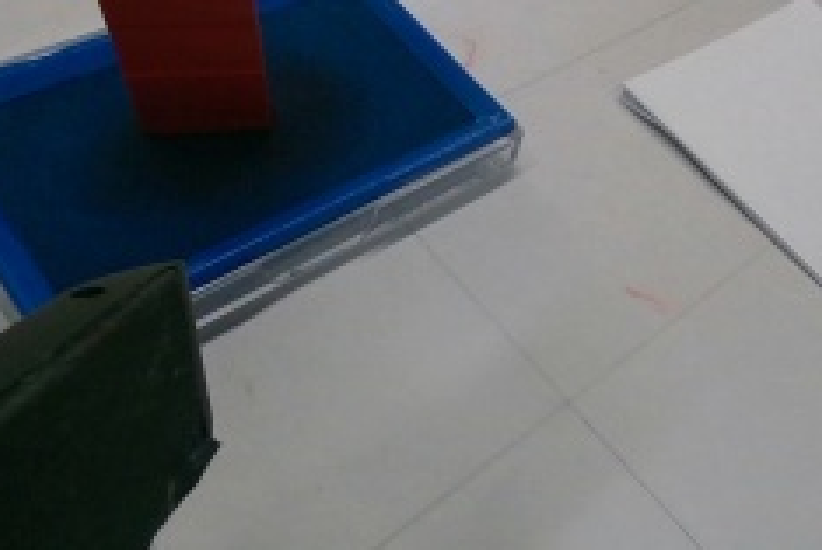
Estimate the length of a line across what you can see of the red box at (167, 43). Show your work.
Real size ≈ 3.3 cm
Opposite edges: (116, 51), (262, 30)
Apparent size = √((262 - 116)² + (51 - 30)²) = 148 px
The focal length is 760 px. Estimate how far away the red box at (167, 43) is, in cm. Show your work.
Depth = focal length · real size / apparent size = 760 · 3.3 / 148 = 16.9 cm
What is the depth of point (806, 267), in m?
0.230
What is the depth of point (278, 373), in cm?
18.5
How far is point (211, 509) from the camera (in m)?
0.167
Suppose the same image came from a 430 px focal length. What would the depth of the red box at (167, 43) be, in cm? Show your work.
Depth = focal length · real size / apparent size = 430 · 3.3 / 148 = 9.6 cm
